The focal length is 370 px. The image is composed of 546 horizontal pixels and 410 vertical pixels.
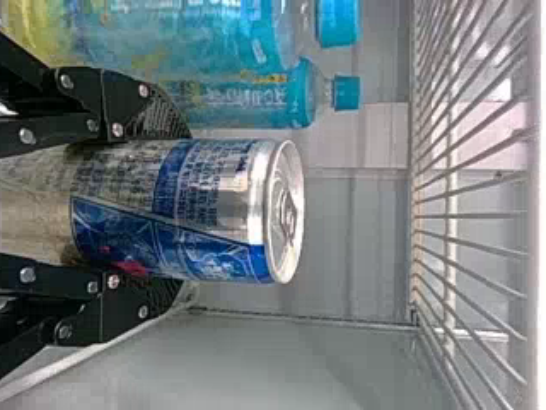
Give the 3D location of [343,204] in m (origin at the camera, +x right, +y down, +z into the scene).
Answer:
(0.092, -0.001, 0.474)

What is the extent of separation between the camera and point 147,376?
292 mm

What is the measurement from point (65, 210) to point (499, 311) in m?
0.473

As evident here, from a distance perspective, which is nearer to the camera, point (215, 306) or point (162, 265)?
point (162, 265)

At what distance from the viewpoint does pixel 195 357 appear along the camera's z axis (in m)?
0.333

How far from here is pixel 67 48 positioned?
0.746 ft

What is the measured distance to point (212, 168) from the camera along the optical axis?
4.96 inches

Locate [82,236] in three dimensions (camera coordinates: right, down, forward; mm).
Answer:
(-67, 11, 137)

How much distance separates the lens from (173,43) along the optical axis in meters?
0.212

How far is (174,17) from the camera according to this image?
0.206 m

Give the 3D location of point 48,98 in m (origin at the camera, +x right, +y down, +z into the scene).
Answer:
(-0.069, -0.033, 0.121)

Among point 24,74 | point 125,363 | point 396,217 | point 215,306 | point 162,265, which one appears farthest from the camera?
point 215,306

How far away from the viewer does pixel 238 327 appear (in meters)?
0.423

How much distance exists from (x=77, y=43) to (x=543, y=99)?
239 millimetres

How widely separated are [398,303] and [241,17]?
38.3 cm

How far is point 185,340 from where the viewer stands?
37.8 cm

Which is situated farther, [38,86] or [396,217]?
[396,217]

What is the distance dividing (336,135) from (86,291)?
393 mm

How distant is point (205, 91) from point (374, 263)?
0.289 metres

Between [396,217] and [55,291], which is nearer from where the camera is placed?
[55,291]

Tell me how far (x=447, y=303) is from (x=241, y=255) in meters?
0.212

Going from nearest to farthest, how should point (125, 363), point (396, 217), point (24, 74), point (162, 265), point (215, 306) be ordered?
1. point (24, 74)
2. point (162, 265)
3. point (125, 363)
4. point (396, 217)
5. point (215, 306)

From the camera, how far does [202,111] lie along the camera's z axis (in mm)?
345
